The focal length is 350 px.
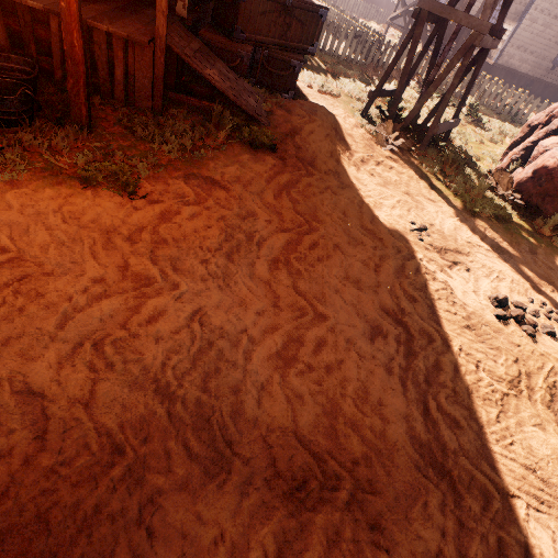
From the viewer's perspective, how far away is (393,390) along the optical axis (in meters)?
3.04

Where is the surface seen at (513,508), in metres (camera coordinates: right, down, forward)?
(1.73, 1.68, 2.63)

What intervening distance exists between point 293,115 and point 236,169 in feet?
6.67

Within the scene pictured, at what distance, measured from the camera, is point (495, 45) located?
6.91m

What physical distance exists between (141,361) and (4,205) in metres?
2.09

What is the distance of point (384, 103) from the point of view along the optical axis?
33.8 feet

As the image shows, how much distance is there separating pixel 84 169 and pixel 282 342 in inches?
114

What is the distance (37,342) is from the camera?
2496 mm

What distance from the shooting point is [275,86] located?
7.33m

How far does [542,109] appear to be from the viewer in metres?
12.5

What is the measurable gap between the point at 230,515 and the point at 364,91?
1154 cm

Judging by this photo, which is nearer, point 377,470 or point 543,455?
point 377,470

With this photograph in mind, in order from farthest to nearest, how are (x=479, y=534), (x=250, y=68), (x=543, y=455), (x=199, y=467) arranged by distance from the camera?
(x=250, y=68) → (x=543, y=455) → (x=479, y=534) → (x=199, y=467)

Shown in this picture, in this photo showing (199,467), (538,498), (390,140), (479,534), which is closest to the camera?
(199,467)

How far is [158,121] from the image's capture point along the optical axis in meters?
5.03

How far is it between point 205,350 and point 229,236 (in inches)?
56.8

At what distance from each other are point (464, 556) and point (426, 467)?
52cm

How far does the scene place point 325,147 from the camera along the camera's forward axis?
5852mm

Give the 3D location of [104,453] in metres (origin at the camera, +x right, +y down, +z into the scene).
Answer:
(-1.04, 1.03, 2.17)

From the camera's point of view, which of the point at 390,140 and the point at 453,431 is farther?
the point at 390,140

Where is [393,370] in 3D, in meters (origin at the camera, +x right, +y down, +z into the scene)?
(1.04, 0.82, 3.18)

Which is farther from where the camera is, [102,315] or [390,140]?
[390,140]

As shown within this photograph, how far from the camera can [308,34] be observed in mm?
7030
